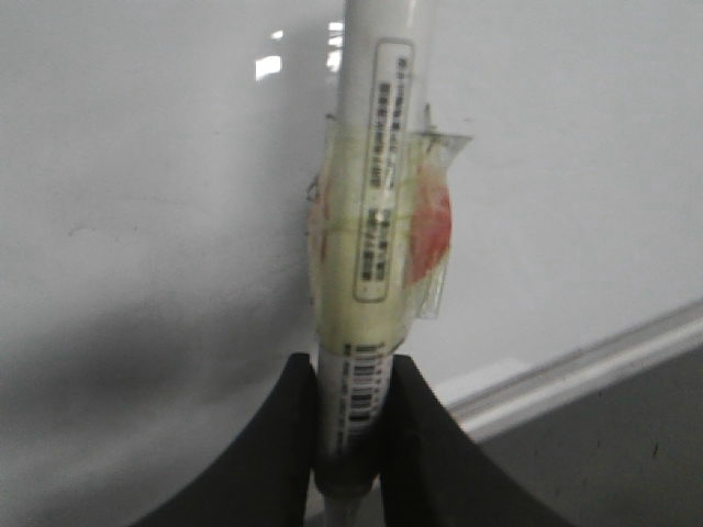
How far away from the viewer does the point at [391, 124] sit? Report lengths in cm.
8.6

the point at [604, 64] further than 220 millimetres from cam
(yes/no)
No.

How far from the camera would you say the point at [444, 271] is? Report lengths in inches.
6.6

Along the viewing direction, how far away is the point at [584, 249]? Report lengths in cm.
18.0

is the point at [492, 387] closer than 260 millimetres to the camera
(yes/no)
Yes.

